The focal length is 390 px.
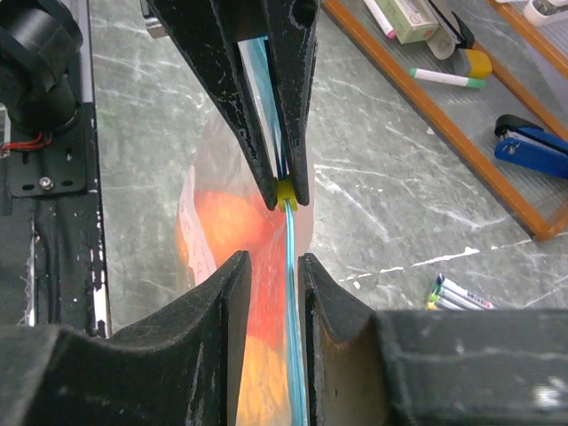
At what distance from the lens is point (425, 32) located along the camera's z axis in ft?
1.84

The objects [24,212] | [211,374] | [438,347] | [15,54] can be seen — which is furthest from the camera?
[24,212]

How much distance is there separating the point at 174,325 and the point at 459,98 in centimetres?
60.3

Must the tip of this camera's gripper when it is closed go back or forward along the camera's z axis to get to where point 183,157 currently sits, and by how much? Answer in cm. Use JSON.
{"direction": "forward", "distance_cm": 29.5}

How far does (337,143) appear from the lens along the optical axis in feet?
1.64

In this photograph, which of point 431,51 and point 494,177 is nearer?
point 494,177

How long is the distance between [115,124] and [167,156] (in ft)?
0.23

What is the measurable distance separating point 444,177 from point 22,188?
495 millimetres

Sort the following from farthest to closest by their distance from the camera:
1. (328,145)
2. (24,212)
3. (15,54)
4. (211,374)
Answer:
1. (328,145)
2. (24,212)
3. (15,54)
4. (211,374)

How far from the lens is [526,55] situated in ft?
2.11

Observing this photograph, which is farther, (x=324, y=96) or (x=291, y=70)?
(x=324, y=96)

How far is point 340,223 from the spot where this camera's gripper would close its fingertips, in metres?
0.31

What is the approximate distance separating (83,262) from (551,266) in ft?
1.83

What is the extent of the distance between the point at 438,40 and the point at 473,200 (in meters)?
0.25

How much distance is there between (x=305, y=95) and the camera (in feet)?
0.45

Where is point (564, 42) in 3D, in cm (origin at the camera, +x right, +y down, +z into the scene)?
(32.1, -19.6, 43.2)

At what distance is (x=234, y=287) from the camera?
105 millimetres

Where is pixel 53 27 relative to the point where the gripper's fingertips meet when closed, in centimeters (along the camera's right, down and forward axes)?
(-18.7, -17.2, 16.8)

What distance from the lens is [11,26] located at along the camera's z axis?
0.967ft

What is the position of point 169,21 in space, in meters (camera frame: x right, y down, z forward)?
(-0.034, -0.056, 0.113)

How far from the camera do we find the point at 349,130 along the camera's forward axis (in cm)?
51.1

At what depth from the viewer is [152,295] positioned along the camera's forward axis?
14.98 inches

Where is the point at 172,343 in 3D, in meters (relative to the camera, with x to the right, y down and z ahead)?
(-0.016, 0.019, 0.055)

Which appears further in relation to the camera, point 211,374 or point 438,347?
point 211,374

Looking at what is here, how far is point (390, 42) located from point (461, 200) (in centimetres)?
26.0

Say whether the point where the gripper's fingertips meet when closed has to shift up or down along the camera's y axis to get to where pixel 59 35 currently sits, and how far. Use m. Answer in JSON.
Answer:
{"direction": "up", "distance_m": 0.167}

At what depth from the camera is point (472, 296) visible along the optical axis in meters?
0.44
